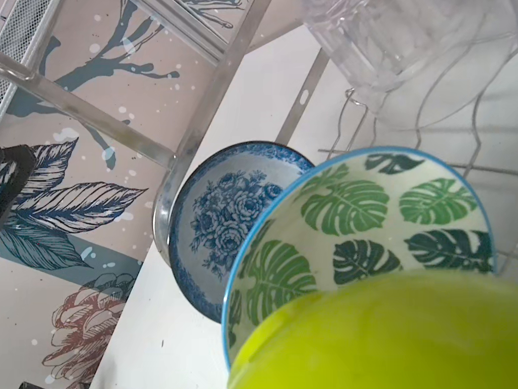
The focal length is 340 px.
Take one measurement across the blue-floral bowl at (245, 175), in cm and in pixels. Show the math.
Physical size ≈ 11.1 cm
Opposite edges: (180, 288), (268, 142)
Size in the image = √((268 - 180)² + (288 - 142)²) = 170 px
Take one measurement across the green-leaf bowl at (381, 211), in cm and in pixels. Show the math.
Physical size ≈ 10.8 cm
Opposite edges: (227, 281), (475, 193)
Size in the image = √((475 - 227)² + (281 - 193)²) = 263 px
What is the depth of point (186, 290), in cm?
23.1
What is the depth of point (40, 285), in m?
0.668
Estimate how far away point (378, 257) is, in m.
0.184
